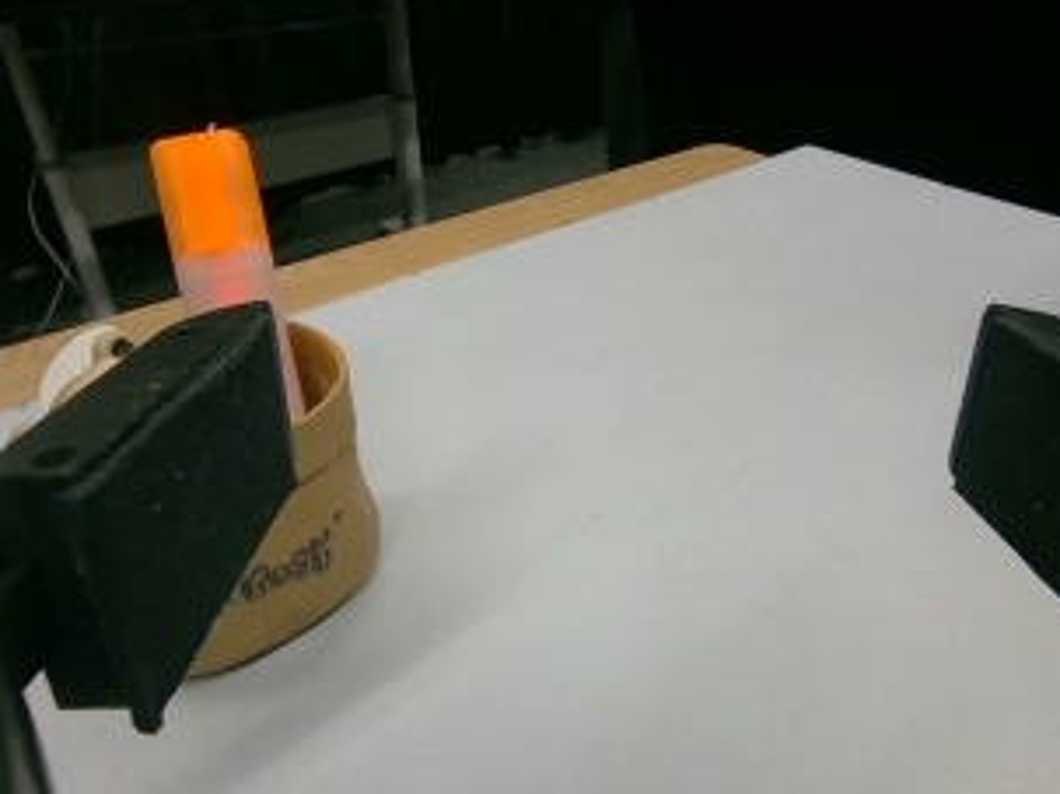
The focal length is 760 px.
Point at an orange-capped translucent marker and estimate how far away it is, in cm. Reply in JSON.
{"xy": [204, 159], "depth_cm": 21.4}
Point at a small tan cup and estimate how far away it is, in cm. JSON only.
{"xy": [313, 564], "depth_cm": 22.2}
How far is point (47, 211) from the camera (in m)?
1.53
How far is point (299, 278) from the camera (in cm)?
47.5
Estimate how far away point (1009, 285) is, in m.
0.44
